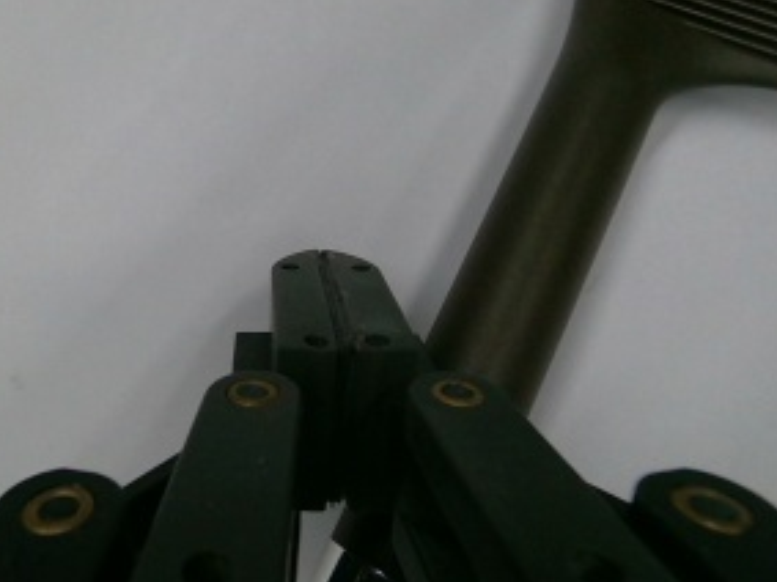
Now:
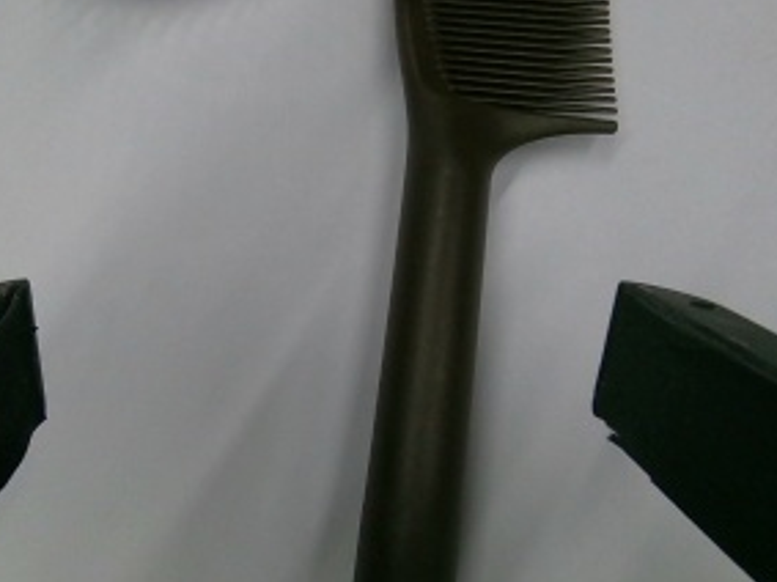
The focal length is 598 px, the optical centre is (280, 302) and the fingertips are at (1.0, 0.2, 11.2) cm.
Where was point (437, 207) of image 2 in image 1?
[583, 117]
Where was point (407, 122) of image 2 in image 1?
[570, 21]
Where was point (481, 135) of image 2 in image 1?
[664, 54]
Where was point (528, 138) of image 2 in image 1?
[722, 79]
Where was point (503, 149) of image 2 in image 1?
[686, 81]
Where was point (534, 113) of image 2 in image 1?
[739, 50]
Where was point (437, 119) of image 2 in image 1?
[613, 18]
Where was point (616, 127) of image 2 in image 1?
out of view
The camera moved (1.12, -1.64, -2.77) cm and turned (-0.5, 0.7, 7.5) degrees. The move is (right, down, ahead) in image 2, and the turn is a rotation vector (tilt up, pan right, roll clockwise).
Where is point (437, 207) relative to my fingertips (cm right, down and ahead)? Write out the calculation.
In image 1: (583, 117)
Lens distortion: small
Without the rotation = (583, 117) rotated by (0.5, -0.7, -7.5) degrees = (548, 75)
Disparity in y = 75 − 207 = -132 px
Pixels from centre = 75 − 302 = -227 px
Depth = (focal length × move down − pixels from centre × move ahead) / disparity = (598 × (-1.64) − (-227) × (-2.77)) / (-132) = (-980.72 − 628.79) / (-132) = -1609.51 / (-132) = 12.2 cm
Right of the camera = (x − centre x) × depth / focal length = (437 − 280) × 12.2 / 598 = 3.2 cm
Down from the camera = (y − centre y) × depth / focal length = (207 − 302) × 12.2 / 598 = -1.9 cm
Offset = (right, down, depth) − fingertips = (3.2, -1.9, 12.2) − (1.0, 0.2, 11.2) = (2.2, -2.1, 1.0) cm
Would the fingertips close on that exact spot? no
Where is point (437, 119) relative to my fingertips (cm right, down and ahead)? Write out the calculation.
In image 1: (613, 18)
Lens distortion: small
Without the rotation = (613, 18) rotated by (0.5, -0.7, -7.5) degrees = (565, -27)
Disparity in y = -27 − 119 = -146 px
Pixels from centre = -27 − 302 = -329 px
Depth = (focal length × move down − pixels from centre × move ahead) / disparity = (598 × (-1.64) − (-329) × (-2.77)) / (-146) = (-980.72 − 911.33) / (-146) = -1892.05 / (-146) = 13.0 cm
Right of the camera = (x − centre x) × depth / focal length = (437 − 280) × 13.0 / 598 = 3.4 cm
Down from the camera = (y − centre y) × depth / focal length = (119 − 302) × 13.0 / 598 = -4.0 cm
Offset = (right, down, depth) − fingertips = (3.4, -4.0, 13.0) − (1.0, 0.2, 11.2) = (2.4, -4.2, 1.8) cm
Would the fingertips close on that exact spot? no
